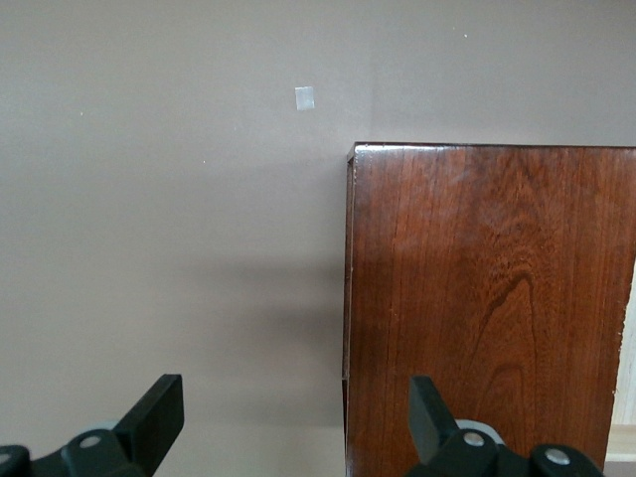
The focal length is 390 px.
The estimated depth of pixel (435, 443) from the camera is 11 cm.
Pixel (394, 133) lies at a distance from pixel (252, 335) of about 36 cm.
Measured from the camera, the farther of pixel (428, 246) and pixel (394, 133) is pixel (394, 133).
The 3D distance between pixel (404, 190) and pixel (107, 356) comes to 53 cm.
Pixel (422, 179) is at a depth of 34 cm.
